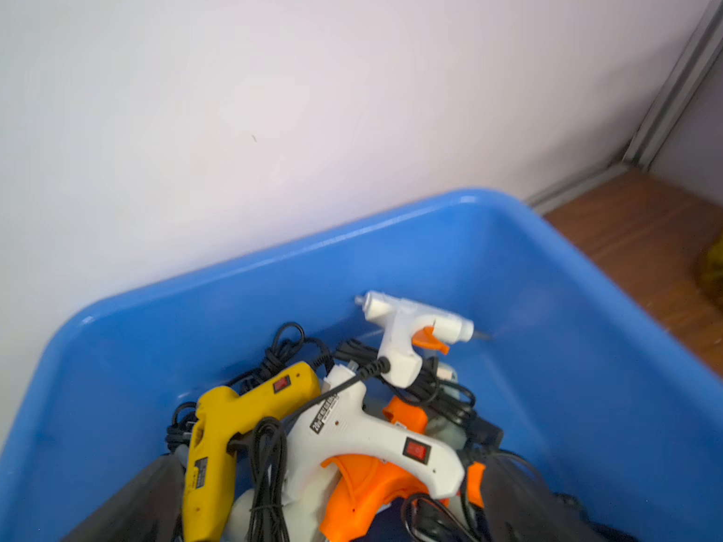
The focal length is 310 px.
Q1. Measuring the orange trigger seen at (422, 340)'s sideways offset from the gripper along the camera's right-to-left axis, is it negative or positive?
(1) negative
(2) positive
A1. (1)

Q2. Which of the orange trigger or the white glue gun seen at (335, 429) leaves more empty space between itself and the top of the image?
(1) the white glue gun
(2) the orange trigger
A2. (1)

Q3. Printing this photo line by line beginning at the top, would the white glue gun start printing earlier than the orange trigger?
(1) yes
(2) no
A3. (2)

